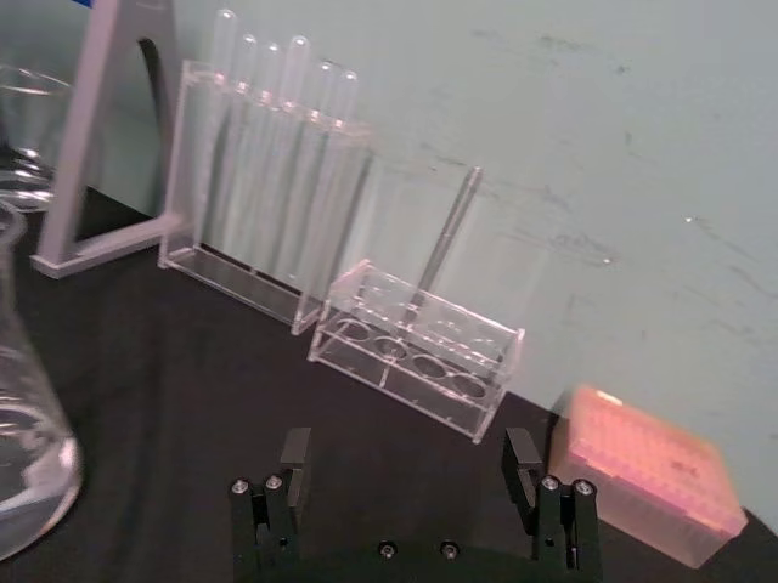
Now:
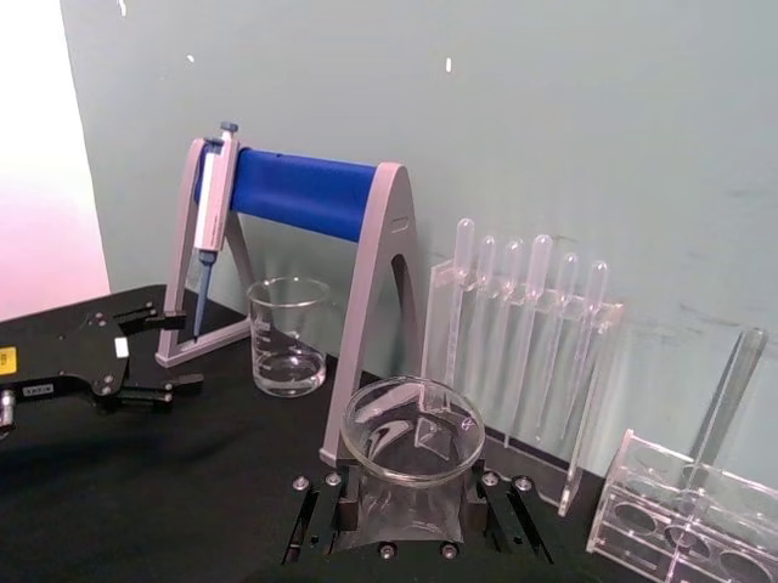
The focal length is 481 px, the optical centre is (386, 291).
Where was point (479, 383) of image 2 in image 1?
[238, 215]
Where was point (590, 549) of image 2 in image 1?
[311, 358]
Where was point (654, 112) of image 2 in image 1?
out of view
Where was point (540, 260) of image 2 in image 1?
[296, 64]
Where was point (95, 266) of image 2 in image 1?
out of view
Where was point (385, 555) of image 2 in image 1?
on the gripper
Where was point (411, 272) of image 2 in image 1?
[166, 69]
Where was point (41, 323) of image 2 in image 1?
out of view
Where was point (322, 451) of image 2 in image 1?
[37, 258]
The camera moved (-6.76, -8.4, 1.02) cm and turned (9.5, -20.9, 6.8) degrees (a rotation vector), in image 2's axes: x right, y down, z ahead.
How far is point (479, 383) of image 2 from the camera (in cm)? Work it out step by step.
Same point in image 1: (238, 215)
Lens distortion: small
Corrected for the turn = (238, 215) rotated by (-9.5, 20.9, -6.8) degrees = (416, 304)
Parallax in y = 304 - 383 = -79 px
Pixels from centre = 304 - 291 = 13 px
Depth = (focal length × move down - pixels from centre × move ahead) / parallax = (481 × (-8.4) - 13 × 1.02) / (-79) = (-4040.4 - 13.26) / (-79) = -4053.66 / (-79) = 51.3 cm
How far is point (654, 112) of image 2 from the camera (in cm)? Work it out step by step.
Same point in image 1: out of view, so can't triangulate
Depth ≈ 35.3 cm
